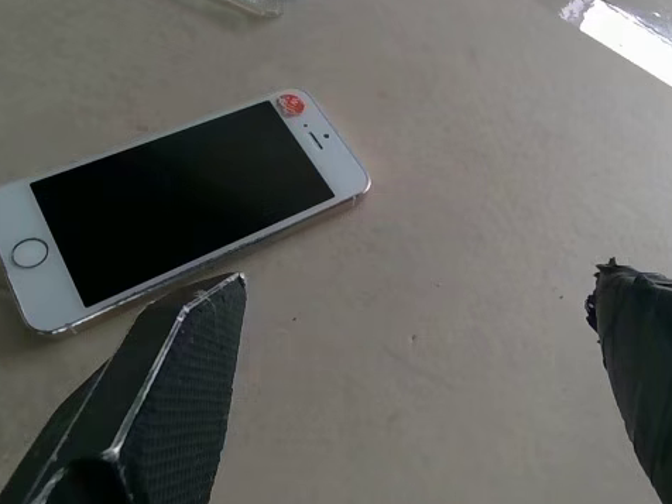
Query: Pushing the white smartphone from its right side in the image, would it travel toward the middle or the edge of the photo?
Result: The edge.
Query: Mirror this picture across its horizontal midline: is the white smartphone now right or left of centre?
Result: Left.
